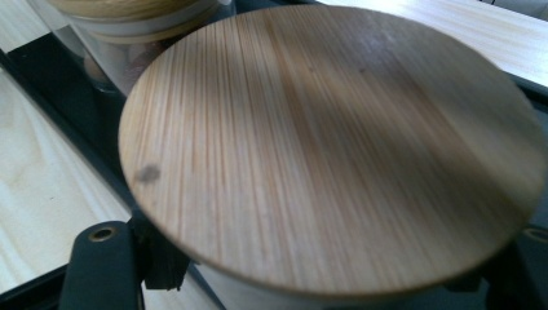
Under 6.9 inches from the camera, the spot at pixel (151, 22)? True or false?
True.
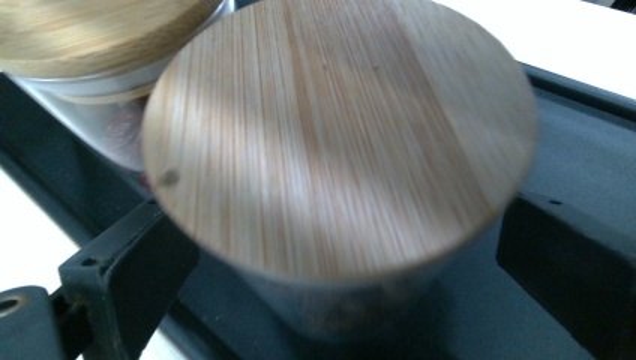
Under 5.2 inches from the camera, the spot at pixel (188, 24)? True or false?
True.
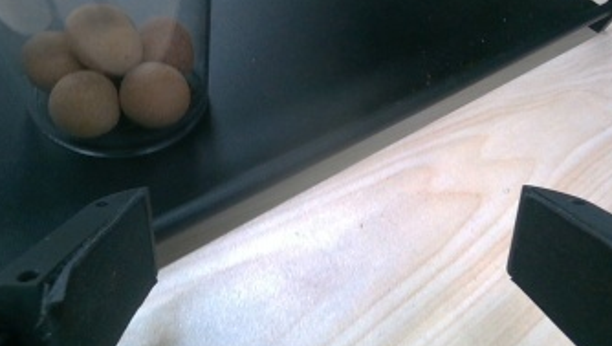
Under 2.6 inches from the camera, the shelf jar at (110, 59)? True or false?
False.
